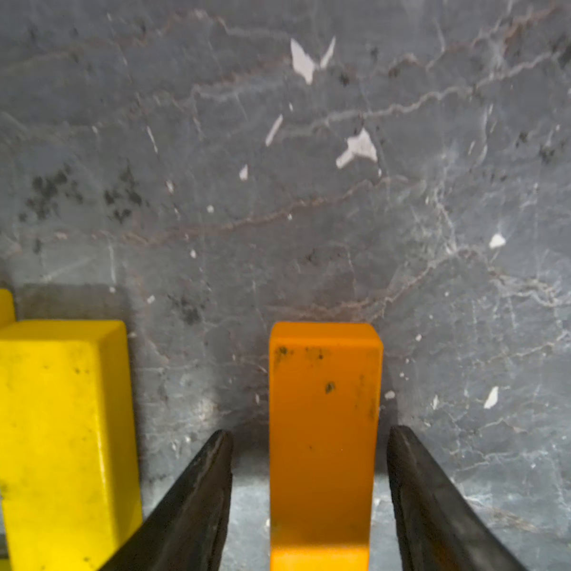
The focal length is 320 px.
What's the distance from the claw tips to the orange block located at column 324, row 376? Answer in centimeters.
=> 3.3
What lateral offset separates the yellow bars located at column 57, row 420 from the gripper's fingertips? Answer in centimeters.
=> left: 6.3
